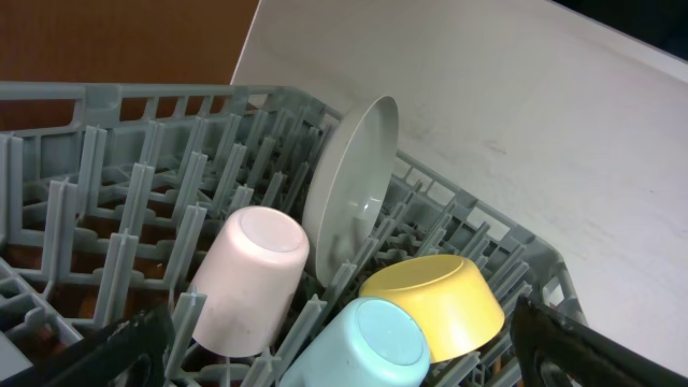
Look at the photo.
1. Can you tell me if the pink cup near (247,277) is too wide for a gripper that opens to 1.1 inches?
Yes.
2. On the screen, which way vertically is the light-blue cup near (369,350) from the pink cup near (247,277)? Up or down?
down
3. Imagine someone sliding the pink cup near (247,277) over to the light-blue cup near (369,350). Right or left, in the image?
right
